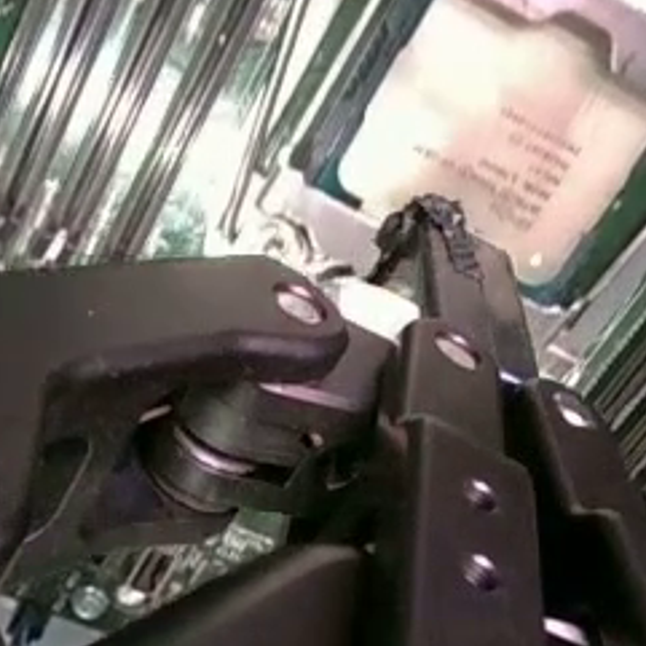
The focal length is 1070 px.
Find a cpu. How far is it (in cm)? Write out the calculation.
Pixel: (542, 148)
Opposite edges: (389, 73), (609, 205)
Span in the image = sqrt((609 - 389)^2 + (205 - 73)^2) = 257 px
Physical span: about 4.4 cm
Depth = focal length * physical span / span in the image = 1070 * 4.4 / 257 = 18.3 cm
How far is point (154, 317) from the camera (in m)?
0.100
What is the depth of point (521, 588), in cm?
8.5
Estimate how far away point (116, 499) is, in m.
0.106
